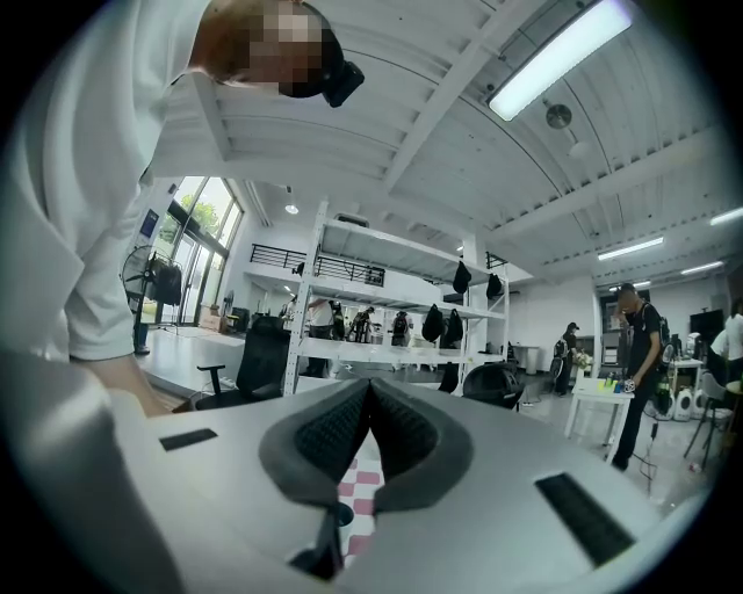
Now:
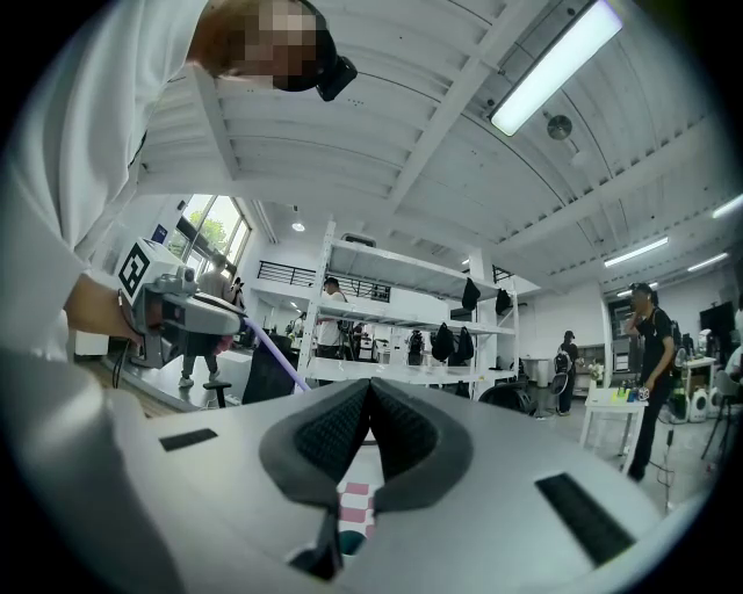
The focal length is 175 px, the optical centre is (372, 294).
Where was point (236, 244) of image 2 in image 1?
[228, 227]
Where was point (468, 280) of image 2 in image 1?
[460, 263]
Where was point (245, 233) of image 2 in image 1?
[237, 216]
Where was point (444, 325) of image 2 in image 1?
[434, 306]
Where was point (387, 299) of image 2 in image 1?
[381, 284]
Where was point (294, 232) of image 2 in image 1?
[287, 215]
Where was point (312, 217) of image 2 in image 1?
[306, 199]
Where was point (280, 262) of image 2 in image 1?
[273, 246]
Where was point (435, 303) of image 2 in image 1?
[429, 287]
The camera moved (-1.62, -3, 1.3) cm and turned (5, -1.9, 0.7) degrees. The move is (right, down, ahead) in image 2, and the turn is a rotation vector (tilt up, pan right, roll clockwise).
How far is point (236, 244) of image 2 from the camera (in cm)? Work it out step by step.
In image 1: (228, 227)
Lens distortion: too large to triangulate
Estimated depth ≈ 513.3 cm
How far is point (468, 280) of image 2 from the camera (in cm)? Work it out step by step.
In image 1: (460, 263)
Lens distortion: small
With the camera's turn undone = (460, 263) rotated by (-5, 1.9, -0.7) degrees = (466, 277)
Parallax in y = 277 - 280 = -3 px, too small to triangulate
Estimated depth ≈ 137.8 cm
